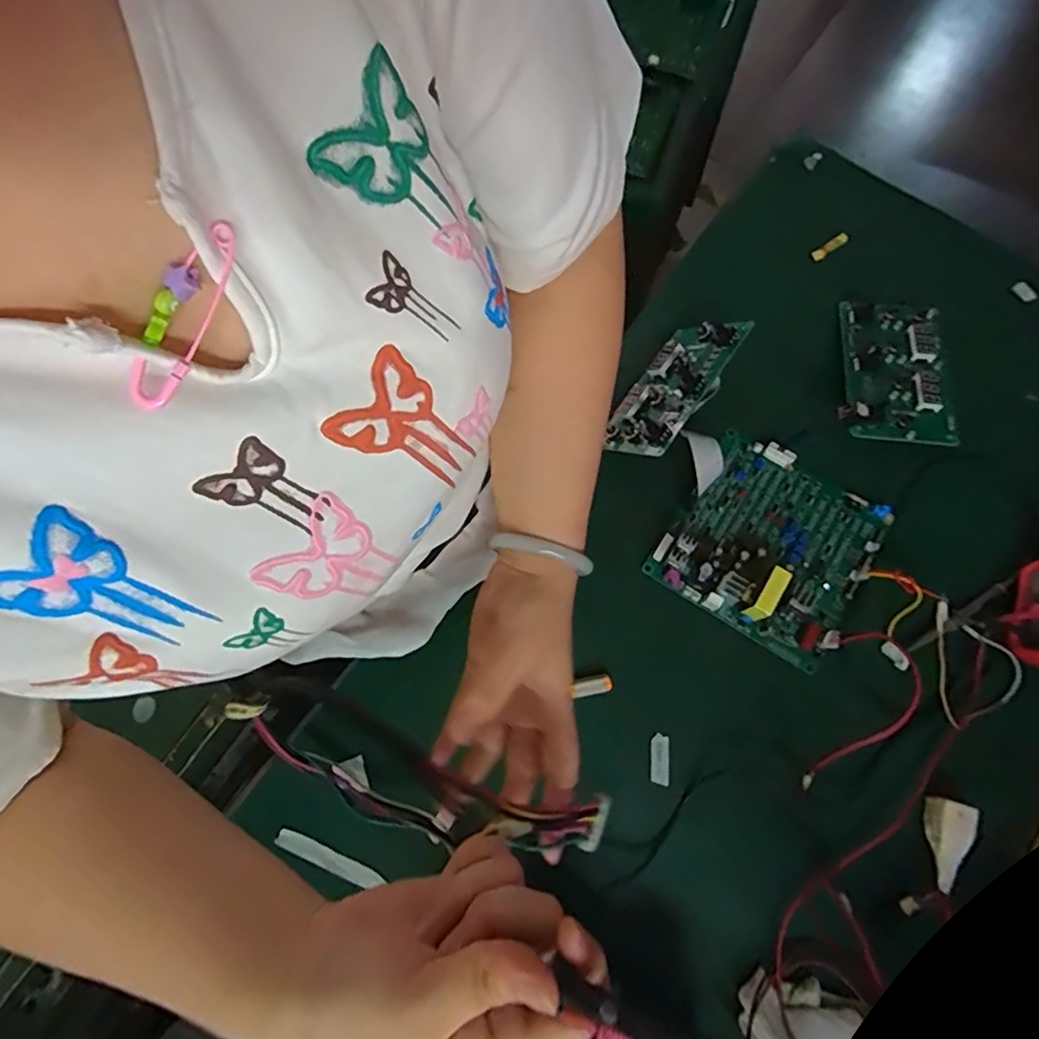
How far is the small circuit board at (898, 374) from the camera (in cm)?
59.0
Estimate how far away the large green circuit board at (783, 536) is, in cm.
55.0
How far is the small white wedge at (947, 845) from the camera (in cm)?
47.4
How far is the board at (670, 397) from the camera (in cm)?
57.8
